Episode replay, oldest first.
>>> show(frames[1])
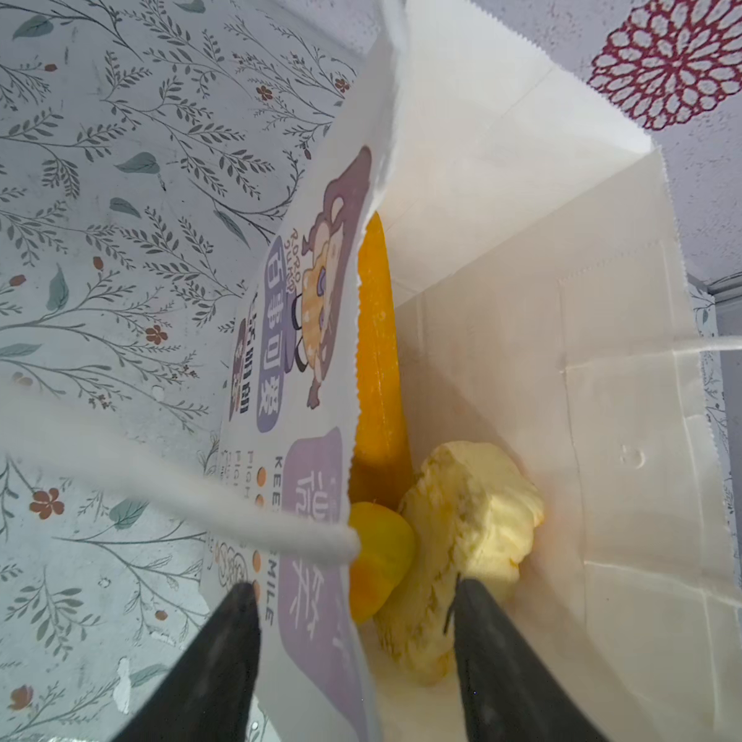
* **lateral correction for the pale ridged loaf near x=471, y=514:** Right
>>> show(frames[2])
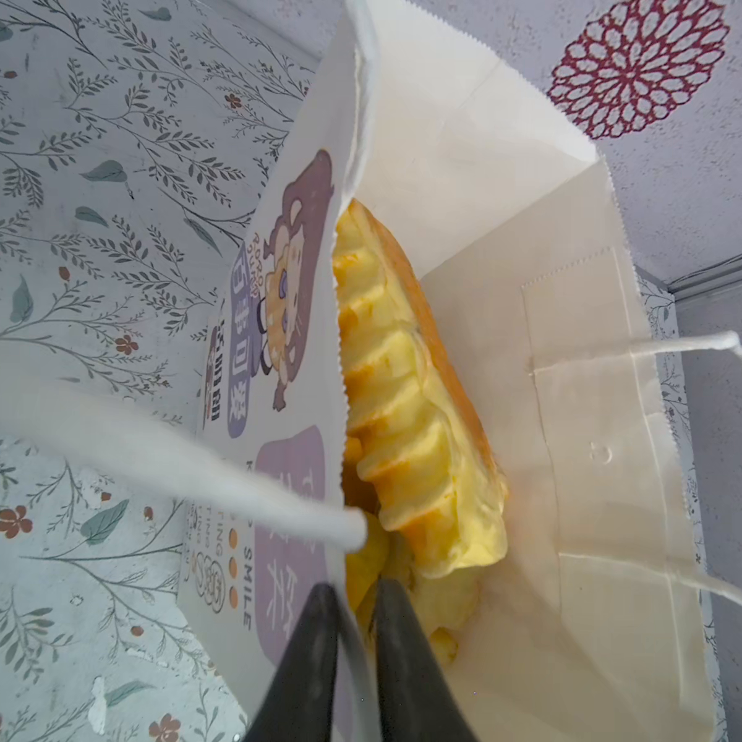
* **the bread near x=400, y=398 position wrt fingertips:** 0.013 m right, 0.019 m up, 0.055 m forward
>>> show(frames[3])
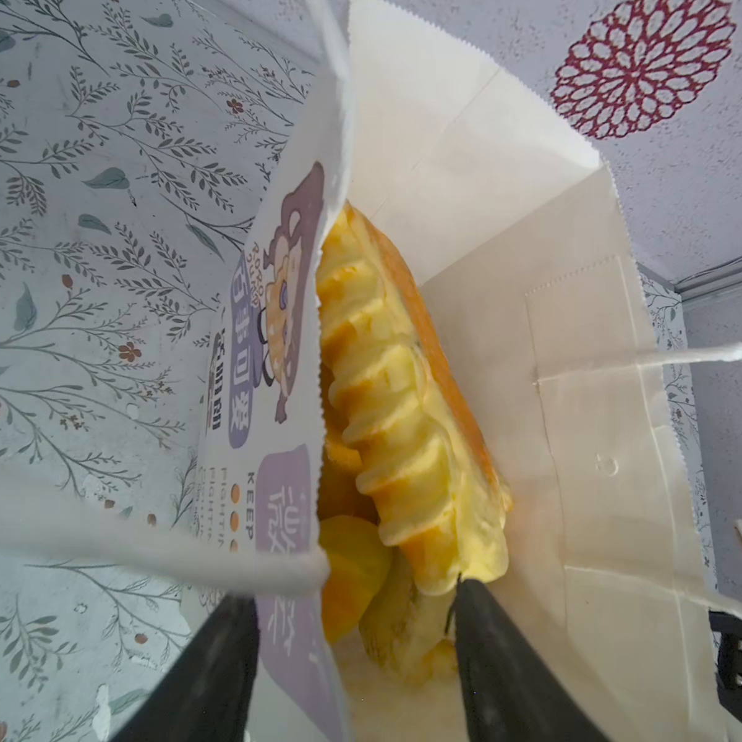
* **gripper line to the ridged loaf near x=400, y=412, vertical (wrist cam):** 0.011 m up
